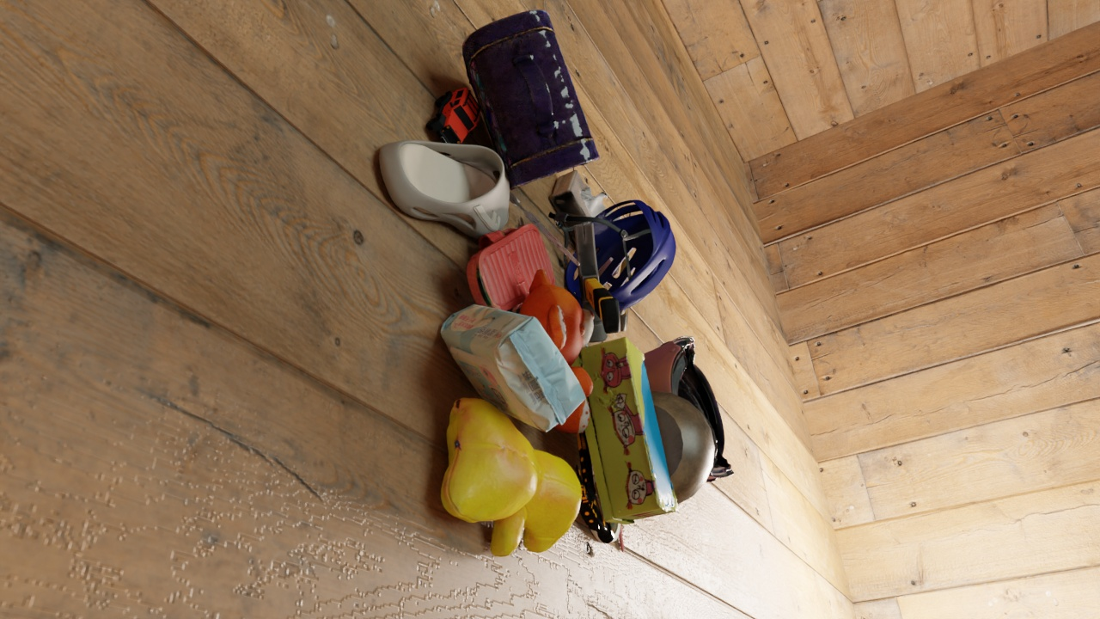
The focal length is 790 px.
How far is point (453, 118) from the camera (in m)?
1.002
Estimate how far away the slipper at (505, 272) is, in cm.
99.4
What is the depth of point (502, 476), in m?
0.785
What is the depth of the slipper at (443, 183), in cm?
96.2
